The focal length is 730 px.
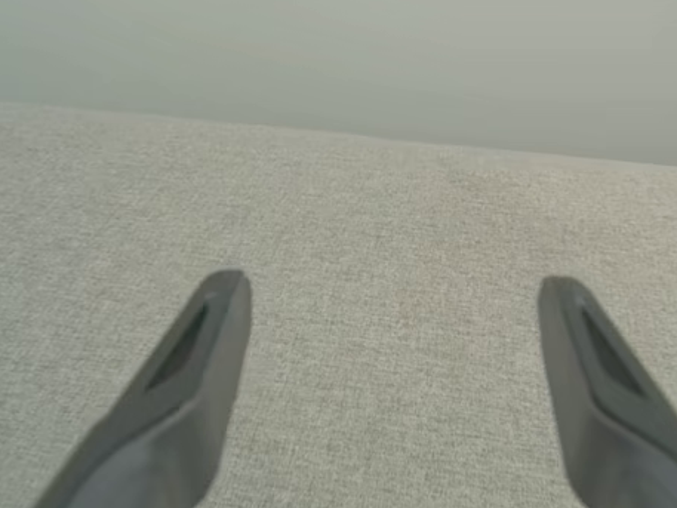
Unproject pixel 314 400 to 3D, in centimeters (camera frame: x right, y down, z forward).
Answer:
(-0.8, 5.2, 26.1)

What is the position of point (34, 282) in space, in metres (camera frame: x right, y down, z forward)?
(-0.127, 0.012, 0.309)

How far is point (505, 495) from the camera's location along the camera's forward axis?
0.777 feet

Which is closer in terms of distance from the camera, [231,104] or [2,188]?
[2,188]

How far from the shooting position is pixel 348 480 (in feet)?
0.787

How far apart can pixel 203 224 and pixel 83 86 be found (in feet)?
1.400

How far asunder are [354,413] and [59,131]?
27.3 cm

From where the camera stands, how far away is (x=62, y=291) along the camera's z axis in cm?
30.5

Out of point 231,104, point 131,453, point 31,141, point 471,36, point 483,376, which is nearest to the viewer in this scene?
point 131,453

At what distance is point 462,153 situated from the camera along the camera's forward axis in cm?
41.3

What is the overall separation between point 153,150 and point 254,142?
0.182 ft

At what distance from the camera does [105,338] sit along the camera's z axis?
11.14 inches

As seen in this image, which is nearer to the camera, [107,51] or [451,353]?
[451,353]

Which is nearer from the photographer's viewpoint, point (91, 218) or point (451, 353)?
point (451, 353)

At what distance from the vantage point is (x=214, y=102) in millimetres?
666

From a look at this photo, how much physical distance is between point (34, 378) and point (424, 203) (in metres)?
0.192

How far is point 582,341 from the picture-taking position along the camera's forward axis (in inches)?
3.56

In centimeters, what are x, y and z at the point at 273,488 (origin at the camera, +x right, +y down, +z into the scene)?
(-2.1, 7.4, 23.6)

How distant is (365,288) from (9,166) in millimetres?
212

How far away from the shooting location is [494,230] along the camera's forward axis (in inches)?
13.62

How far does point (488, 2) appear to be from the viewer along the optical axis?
539 millimetres

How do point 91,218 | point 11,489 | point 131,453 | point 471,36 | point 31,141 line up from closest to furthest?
point 131,453 < point 11,489 < point 91,218 < point 31,141 < point 471,36

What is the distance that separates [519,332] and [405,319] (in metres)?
0.046
